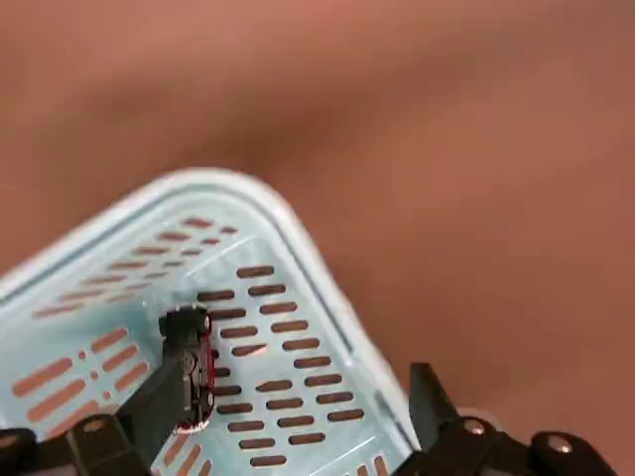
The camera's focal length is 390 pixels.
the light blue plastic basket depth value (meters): 0.374
